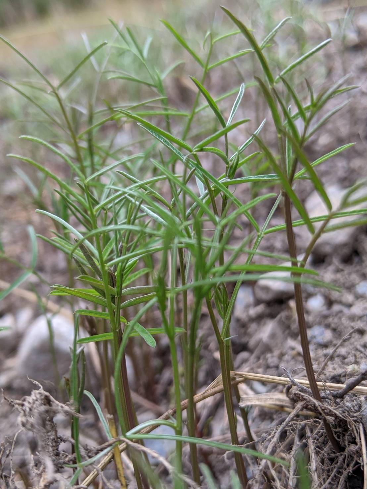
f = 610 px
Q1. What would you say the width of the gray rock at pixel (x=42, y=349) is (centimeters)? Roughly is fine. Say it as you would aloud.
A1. Four centimetres

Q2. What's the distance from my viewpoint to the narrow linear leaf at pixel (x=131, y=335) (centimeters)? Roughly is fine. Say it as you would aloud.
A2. Twenty-three centimetres

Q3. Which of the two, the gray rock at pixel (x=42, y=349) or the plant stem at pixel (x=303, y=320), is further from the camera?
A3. The gray rock

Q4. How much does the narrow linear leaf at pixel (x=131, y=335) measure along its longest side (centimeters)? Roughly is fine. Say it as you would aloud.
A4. Four centimetres

